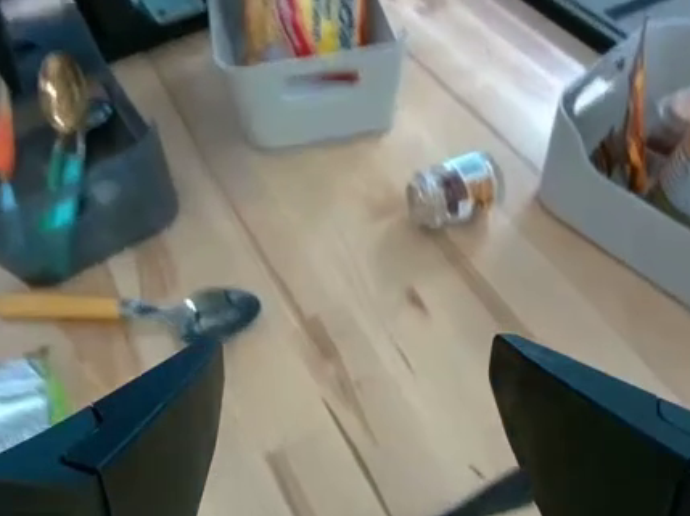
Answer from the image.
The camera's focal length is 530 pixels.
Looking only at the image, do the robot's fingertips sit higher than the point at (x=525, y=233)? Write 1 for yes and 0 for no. 0
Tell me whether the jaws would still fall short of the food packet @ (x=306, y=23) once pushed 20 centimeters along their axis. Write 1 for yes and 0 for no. 1
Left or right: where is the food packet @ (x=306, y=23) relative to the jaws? left
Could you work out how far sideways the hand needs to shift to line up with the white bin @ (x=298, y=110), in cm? left 2.6 centimeters
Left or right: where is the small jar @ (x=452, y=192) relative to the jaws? right
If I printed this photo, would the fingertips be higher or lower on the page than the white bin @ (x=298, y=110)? lower
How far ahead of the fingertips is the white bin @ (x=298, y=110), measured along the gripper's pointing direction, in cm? about 30.5 centimeters
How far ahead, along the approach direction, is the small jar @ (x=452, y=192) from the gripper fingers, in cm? about 24.3 centimeters
